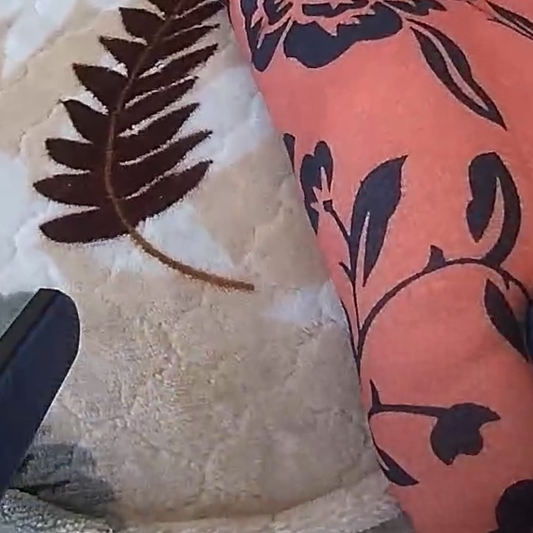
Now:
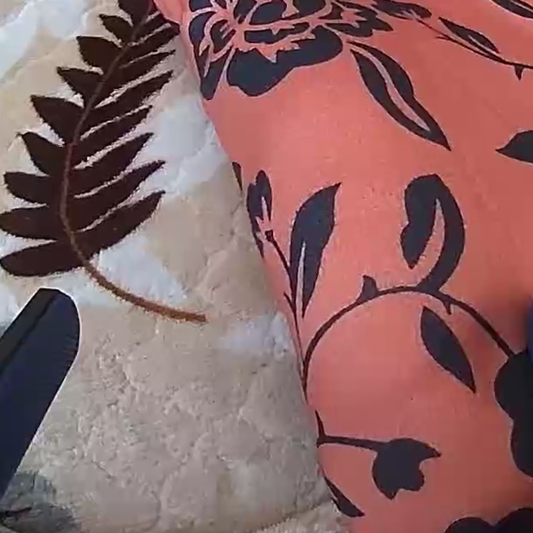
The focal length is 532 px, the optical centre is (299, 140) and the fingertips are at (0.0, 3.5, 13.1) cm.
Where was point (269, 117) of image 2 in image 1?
[330, 88]
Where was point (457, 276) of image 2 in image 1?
[516, 251]
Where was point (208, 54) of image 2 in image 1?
[262, 26]
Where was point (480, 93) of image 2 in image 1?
[531, 75]
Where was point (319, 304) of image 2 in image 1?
[382, 273]
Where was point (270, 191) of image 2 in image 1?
[331, 161]
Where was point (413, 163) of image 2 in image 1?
[475, 140]
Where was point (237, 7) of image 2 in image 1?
out of view
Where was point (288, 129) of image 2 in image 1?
[350, 101]
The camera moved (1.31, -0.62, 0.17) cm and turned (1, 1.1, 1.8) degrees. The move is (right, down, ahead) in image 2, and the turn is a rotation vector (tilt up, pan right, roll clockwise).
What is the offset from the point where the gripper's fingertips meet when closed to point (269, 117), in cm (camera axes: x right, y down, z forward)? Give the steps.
In image 1: (330, 88)
Lens distortion: small
With the camera's turn undone = (330, 88) rotated by (-1, -1.1, -1.8) degrees = (318, 97)
Parallax in x = 318 - 269 = 49 px
Pixels from centre = 318 - 299 = 19 px
Depth = (focal length × move right - pixels from centre × move ahead) / parallax = (532 × 1.31 - 19 × 0.17) / 49 = (696.92 - 3.23) / 49 = 693.69 / 49 = 14.2 cm
Right of the camera = (x - centre x) × depth / focal length = (269 - 299) × 14.2 / 532 = -0.8 cm
Down from the camera = (y - centre y) × depth / focal length = (117 - 140) × 14.2 / 532 = -0.6 cm
From the fingertips = (right, down, depth) - fingertips = (-0.8, -0.6, 14.2) - (0.0, 3.5, 13.1) = (-0.8, -4.1, 1.1) cm
Between the fingers? no
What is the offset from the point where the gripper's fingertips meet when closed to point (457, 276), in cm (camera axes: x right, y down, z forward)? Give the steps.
In image 1: (516, 251)
Lens distortion: too large to triangulate
Depth by eye ≈ 10.4 cm
Right of the camera ≈ 3.3 cm
Down from the camera ≈ 2.8 cm
From the fingertips = (right, down, depth) - fingertips = (3.3, 2.8, 10.4) - (0.0, 3.5, 13.1) = (3.3, -0.7, -2.7) cm
Between the fingers? maybe
